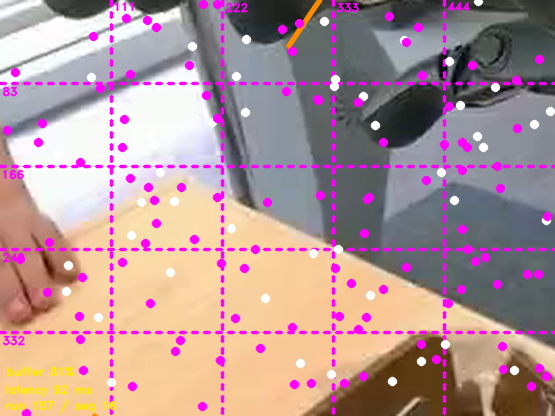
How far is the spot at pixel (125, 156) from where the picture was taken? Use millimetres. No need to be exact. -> Approx. 2941 millimeters.
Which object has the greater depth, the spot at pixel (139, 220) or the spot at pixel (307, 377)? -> The spot at pixel (139, 220).
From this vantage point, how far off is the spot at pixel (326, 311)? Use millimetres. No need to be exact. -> Approx. 483 millimeters.
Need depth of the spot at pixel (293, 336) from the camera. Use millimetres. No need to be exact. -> Approx. 470 millimeters.
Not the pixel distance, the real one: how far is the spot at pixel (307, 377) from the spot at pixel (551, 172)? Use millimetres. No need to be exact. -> Approx. 1798 millimeters.
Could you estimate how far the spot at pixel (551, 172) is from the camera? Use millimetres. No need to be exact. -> Approx. 2110 millimeters.
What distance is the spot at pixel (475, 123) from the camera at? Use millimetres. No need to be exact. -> Approx. 2432 millimeters.
